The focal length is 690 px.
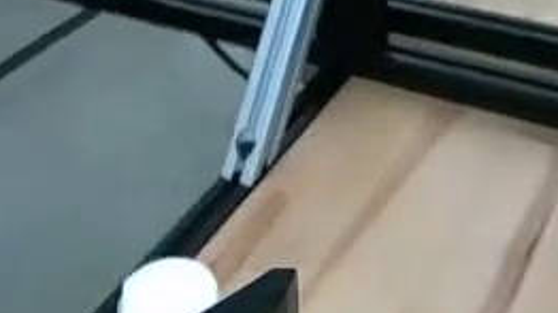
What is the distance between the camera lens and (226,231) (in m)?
0.35

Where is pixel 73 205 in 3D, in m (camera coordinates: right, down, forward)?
(-0.436, 0.108, 1.594)

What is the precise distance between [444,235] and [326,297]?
65 mm

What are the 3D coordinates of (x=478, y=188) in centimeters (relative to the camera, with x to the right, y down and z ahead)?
(10.3, 1.6, 34.8)

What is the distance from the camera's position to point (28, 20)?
2283 mm

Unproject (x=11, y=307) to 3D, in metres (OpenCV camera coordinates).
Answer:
(-0.497, 0.288, 1.399)

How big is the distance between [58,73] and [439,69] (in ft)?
5.78

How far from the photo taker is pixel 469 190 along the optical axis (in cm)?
34.9

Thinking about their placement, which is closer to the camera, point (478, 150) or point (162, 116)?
point (478, 150)

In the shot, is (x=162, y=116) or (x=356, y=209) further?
(x=162, y=116)

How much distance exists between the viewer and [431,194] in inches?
13.78

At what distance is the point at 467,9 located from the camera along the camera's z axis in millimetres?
443

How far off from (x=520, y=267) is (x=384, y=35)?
0.18 meters

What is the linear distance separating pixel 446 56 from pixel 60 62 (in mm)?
1792

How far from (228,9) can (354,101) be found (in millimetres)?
128

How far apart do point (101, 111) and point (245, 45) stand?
1.44m

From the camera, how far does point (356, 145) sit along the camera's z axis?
0.39 m

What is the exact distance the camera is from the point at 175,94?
186.8cm

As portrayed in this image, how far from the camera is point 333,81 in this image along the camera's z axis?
1.414 feet

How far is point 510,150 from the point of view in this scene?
1.204ft
